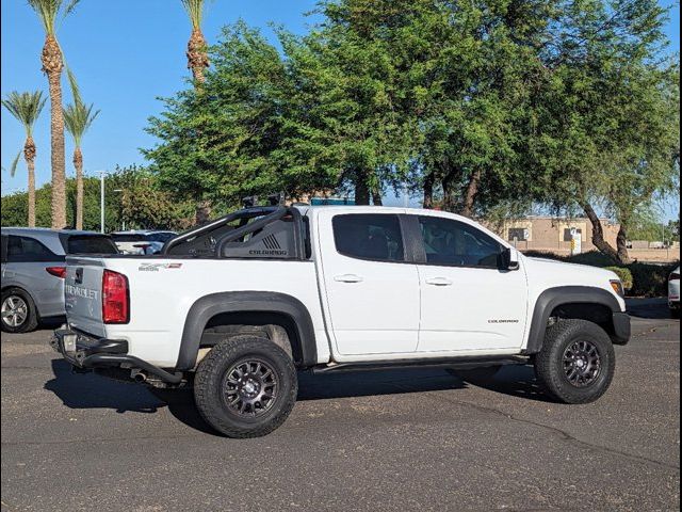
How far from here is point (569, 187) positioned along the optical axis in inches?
883

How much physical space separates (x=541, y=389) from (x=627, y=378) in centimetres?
180

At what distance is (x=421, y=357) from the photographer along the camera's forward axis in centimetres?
665

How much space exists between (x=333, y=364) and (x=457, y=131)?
1172 cm

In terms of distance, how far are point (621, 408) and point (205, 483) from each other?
13.9 feet

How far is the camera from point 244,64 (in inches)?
750

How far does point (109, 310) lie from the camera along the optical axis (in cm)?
563

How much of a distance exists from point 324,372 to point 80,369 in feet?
6.66

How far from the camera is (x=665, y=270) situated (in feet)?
72.7

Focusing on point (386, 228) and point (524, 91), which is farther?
point (524, 91)

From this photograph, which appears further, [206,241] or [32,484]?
[206,241]

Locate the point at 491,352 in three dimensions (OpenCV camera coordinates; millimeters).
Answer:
(1426, 912, 6957)

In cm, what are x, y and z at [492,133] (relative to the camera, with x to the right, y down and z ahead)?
(355, -285, 1719)

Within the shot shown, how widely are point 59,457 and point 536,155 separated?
15076 mm

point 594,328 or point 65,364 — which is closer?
point 594,328

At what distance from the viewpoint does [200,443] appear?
5797mm

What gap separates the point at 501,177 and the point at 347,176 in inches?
157

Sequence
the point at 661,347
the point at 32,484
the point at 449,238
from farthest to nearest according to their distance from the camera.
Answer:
1. the point at 661,347
2. the point at 449,238
3. the point at 32,484

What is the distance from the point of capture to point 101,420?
6457 mm

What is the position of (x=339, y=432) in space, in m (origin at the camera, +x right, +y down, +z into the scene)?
(-0.01, 1.47, 6.14)

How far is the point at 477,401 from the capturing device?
7340mm

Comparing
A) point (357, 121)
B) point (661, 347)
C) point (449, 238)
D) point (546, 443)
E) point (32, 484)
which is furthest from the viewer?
point (357, 121)

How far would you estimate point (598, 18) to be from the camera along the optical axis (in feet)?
62.1
